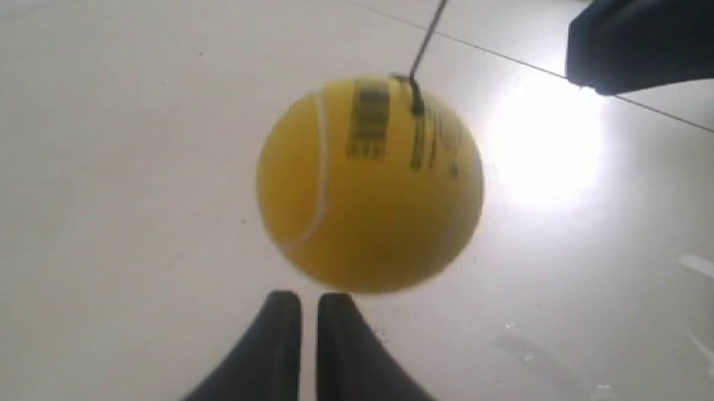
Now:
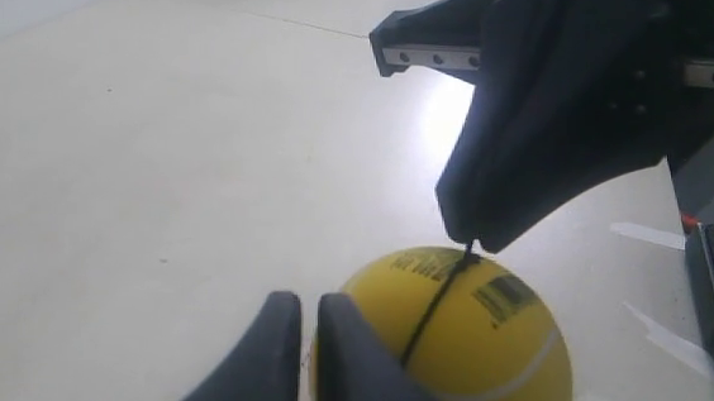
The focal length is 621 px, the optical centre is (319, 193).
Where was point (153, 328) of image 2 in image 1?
[233, 283]
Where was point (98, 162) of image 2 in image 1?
[187, 121]
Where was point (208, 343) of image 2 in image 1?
hidden
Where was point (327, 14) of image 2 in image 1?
[410, 9]
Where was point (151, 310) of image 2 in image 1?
[231, 267]
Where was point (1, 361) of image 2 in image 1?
[95, 291]
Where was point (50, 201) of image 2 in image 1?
[142, 151]
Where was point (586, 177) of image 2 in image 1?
moved
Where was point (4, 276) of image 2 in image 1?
[99, 214]
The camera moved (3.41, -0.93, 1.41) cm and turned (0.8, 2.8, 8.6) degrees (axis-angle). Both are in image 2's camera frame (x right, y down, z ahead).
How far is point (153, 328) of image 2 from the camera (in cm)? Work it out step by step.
In image 1: (233, 283)
Lens distortion: small
Without the rotation = (233, 283) rotated by (-0.8, -2.8, -8.6) degrees = (217, 307)
Disparity in x = 217 − 153 = 64 px
Pixels from centre = 217 − 319 = -102 px
Depth = (focal length × move right − pixels from centre × move ahead) / disparity = (621 × 3.41 − (-102) × 1.41) / 64 = (2117.61 − (-143.82)) / 64 = 2261.43 / 64 = 35.3 cm
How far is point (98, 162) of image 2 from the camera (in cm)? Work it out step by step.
In image 1: (187, 121)
Lens distortion: small
Without the rotation = (187, 121) rotated by (-0.8, -2.8, -8.6) degrees = (146, 152)
Disparity in x = 146 − 98 = 48 px
Pixels from centre = 146 − 319 = -173 px
Depth = (focal length × move right − pixels from centre × move ahead) / disparity = (621 × 3.41 − (-173) × 1.41) / 48 = (2117.61 − (-243.93)) / 48 = 2361.54 / 48 = 49.2 cm
